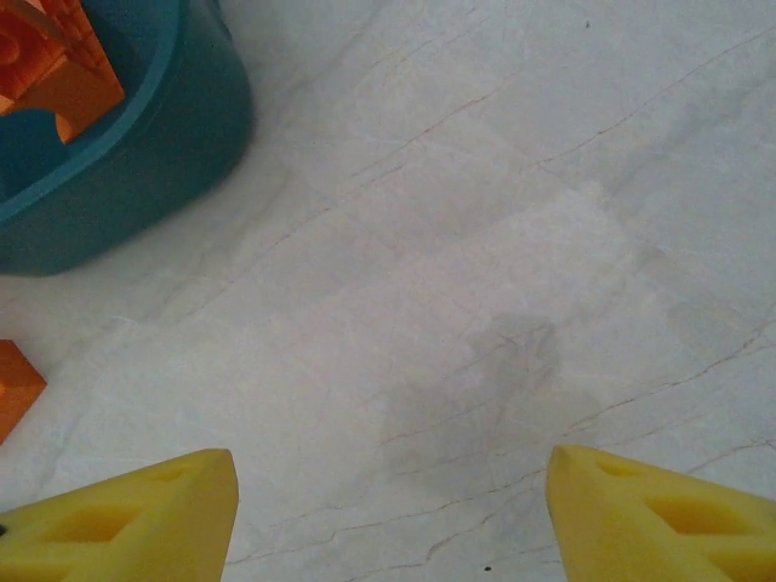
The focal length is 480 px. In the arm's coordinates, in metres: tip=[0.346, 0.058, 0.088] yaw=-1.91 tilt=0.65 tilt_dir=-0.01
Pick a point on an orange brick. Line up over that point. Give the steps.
Orange brick: at (22, 384)
Going straight down, the gripper lands at: (442, 425)
Error right in the picture ~ -0.178 m
Error up in the picture ~ 0.014 m
Picture right, in the arm's axes = (cos(yaw), sin(yaw)) = (cos(-1.91), sin(-1.91)) = (-0.333, -0.943)
Picture up, in the arm's axes = (-sin(yaw), cos(yaw)) = (0.943, -0.333)
Move = error right * picture right + error up * picture up = -0.178 * (-0.333, -0.943) + 0.014 * (0.943, -0.333) = (0.072, 0.163) m
New position = tip + move = (0.346, 0.058) + (0.072, 0.163) = (0.418, 0.221) m
Distance to move = sqrt(0.072**2 + 0.163**2) = 0.178 m
Lined up before the move (within 0.02 m)? 0.178 >= 0.02, so no
